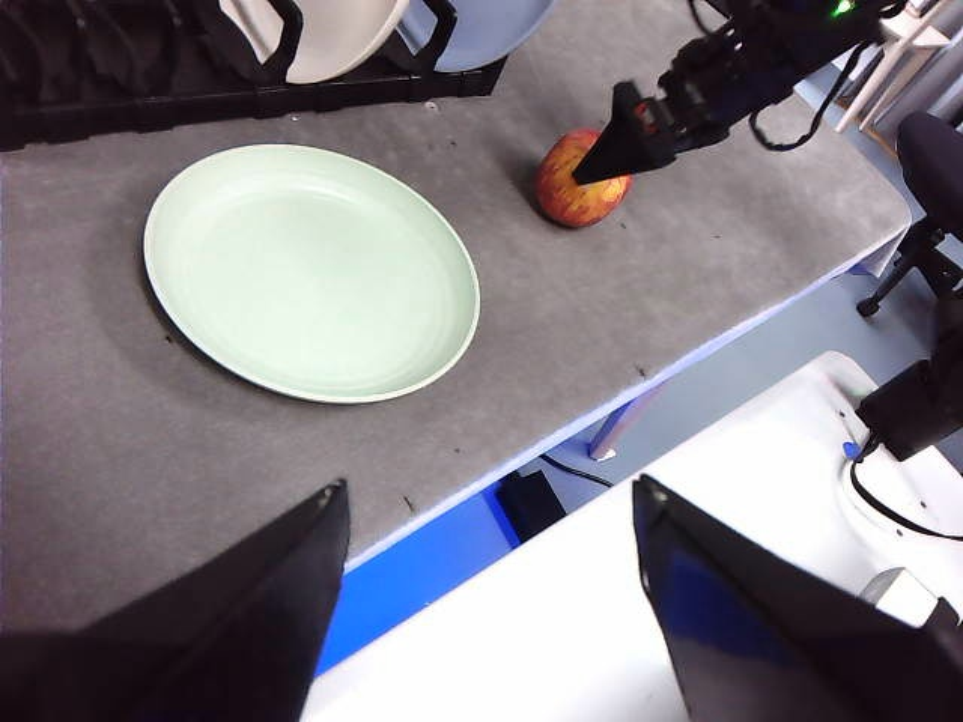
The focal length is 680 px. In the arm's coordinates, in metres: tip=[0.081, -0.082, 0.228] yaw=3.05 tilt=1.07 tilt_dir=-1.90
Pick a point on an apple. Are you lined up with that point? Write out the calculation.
Apple: pixel (580, 181)
Going straight down, the gripper lands: below the image
Offset right in the image ≈ 0.145 m
Offset up in the image ≈ 0.375 m
Image right, in the arm's axes = (cos(yaw), sin(yaw)) = (cos(3.05), sin(3.05)) = (-0.996, 0.091)
Image up, in the arm's axes = (-sin(yaw), cos(yaw)) = (-0.091, -0.996)
Move = offset right * image right + offset up * image up = 0.145 * (-0.996, 0.091) + 0.375 * (-0.091, -0.996) = (-0.179, -0.360) m
Target = tip + move = (0.081, -0.082) + (-0.179, -0.360) = (-0.098, -0.442) m
Distance to move = sqrt((-0.179)^2 + (-0.360)^2) = 0.402 m
Lined up (within 0.02 m)? 0.402 >= 0.02, so no
